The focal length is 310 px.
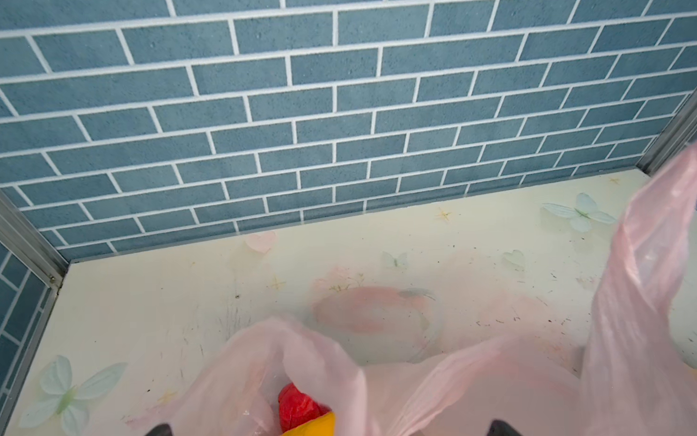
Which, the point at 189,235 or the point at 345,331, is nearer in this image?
the point at 345,331

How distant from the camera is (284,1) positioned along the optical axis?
39.2 cm

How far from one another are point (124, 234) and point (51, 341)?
0.603ft

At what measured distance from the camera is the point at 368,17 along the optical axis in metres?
0.43

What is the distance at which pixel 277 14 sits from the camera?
397 millimetres

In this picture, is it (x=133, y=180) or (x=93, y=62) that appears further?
(x=133, y=180)

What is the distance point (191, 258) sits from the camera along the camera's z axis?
51.2 cm

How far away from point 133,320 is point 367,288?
0.35 metres

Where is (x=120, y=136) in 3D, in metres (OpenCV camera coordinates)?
(-0.316, -0.104, 0.428)

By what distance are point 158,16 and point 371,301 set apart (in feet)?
1.39

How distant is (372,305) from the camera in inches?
18.16

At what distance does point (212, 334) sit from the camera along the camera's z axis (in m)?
0.42

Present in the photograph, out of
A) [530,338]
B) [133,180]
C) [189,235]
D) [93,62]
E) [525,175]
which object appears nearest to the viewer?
[93,62]

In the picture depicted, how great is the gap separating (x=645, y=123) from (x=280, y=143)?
72.1 cm

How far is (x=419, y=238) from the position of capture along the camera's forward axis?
560 millimetres

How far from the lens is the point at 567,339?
436 millimetres

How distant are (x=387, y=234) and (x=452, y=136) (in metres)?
0.20

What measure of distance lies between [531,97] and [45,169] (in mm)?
756

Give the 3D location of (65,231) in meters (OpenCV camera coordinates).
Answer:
(-0.470, 0.021, 0.491)

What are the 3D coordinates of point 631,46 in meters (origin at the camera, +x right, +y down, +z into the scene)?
(0.447, -0.250, 0.566)

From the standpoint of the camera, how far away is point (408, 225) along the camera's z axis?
58.2 cm

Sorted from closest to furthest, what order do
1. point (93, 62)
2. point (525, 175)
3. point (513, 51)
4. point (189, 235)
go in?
point (93, 62) → point (513, 51) → point (189, 235) → point (525, 175)

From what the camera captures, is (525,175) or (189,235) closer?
(189,235)
